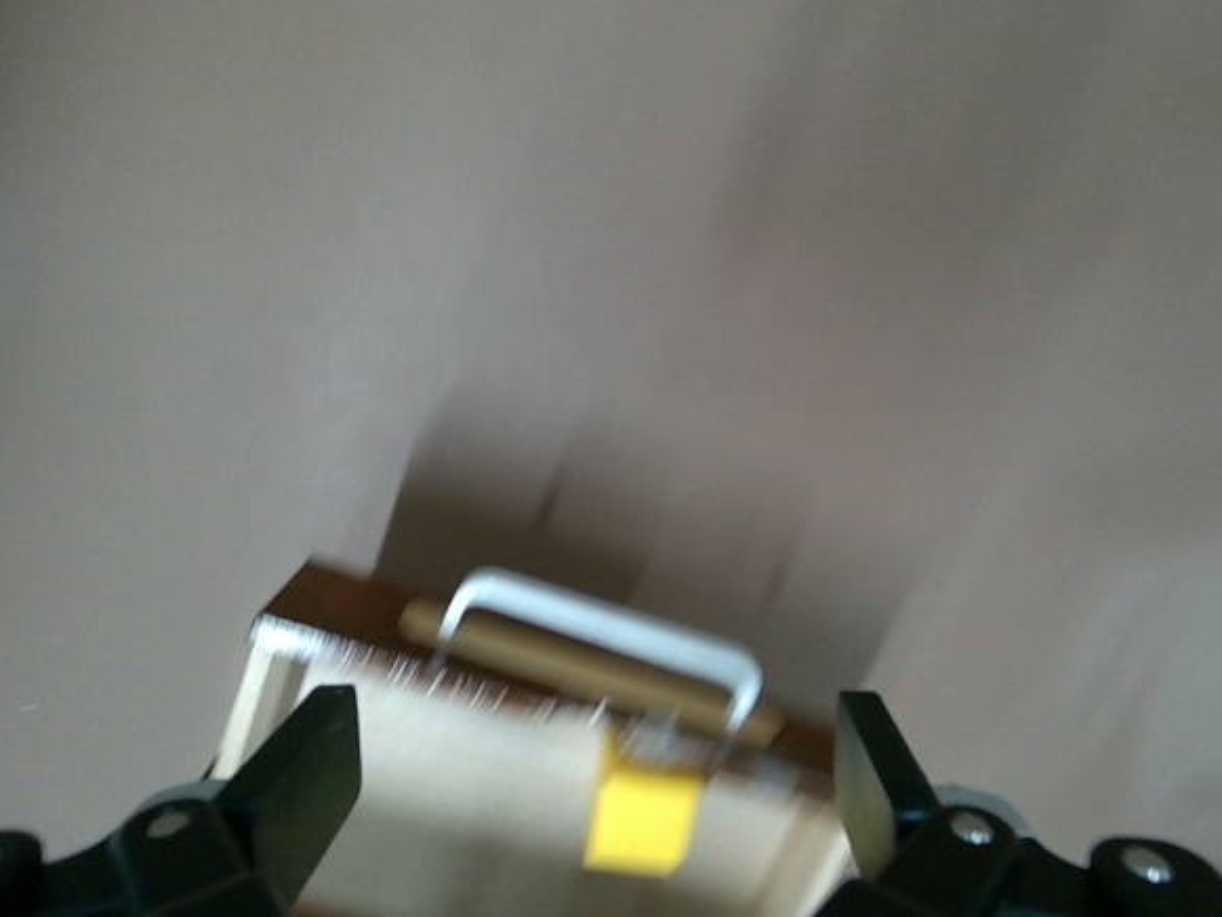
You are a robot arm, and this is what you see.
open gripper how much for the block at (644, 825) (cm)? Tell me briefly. A gripper closing on the block at (644, 825) needs an opening of about 5.4cm.
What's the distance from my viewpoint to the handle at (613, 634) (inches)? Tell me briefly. From the viewpoint of this photo, the handle at (613, 634) is 16.9in away.
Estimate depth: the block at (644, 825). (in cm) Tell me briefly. The block at (644, 825) sits 42.8cm from the camera.
